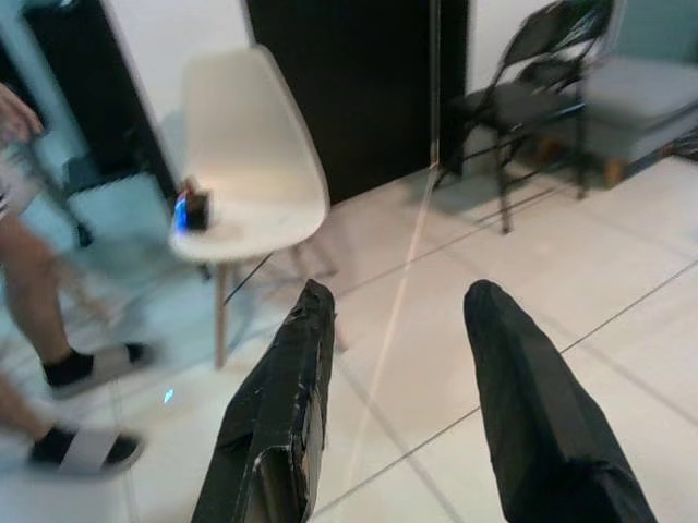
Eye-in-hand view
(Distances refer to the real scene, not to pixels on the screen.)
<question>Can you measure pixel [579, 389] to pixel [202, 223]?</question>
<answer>Approx. 104.7cm.</answer>
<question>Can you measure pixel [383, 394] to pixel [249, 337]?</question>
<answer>Approx. 43.8cm.</answer>
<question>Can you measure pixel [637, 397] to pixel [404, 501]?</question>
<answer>Approx. 58.6cm.</answer>
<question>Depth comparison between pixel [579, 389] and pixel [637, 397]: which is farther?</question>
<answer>Pixel [637, 397].</answer>
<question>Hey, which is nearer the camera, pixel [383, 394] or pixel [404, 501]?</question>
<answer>Pixel [404, 501].</answer>
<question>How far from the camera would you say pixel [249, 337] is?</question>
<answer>Approx. 128.8cm.</answer>
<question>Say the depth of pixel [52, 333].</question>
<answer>Approx. 108.7cm.</answer>
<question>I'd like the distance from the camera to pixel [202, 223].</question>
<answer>Approx. 104.1cm.</answer>
